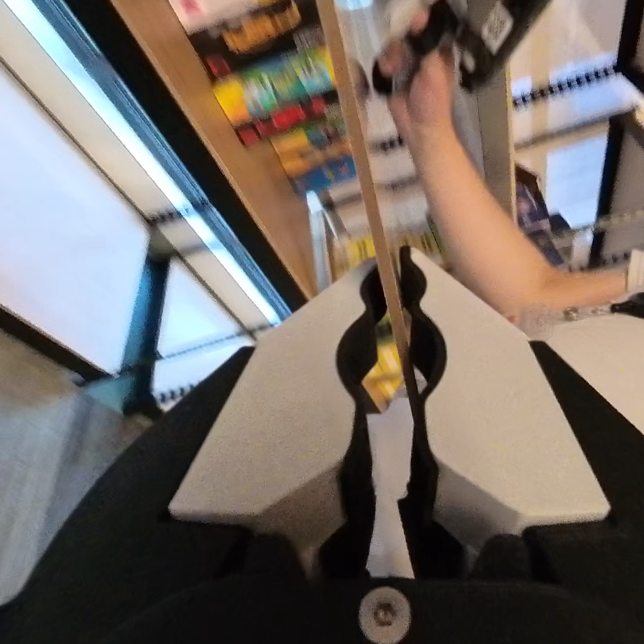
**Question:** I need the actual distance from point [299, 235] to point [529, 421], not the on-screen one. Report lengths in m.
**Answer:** 1.2 metres

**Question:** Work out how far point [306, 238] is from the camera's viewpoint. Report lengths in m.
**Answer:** 1.3 metres

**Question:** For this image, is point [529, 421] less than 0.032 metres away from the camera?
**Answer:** no

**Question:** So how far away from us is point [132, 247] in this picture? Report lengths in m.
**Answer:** 1.6 metres

